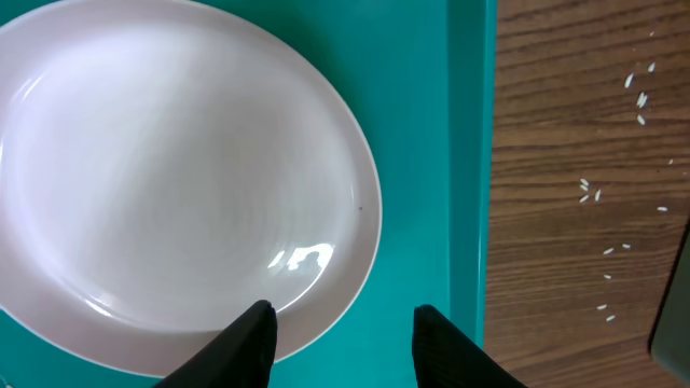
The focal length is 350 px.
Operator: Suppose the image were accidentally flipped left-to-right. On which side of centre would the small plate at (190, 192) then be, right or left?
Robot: right
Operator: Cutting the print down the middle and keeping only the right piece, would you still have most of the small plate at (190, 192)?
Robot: no
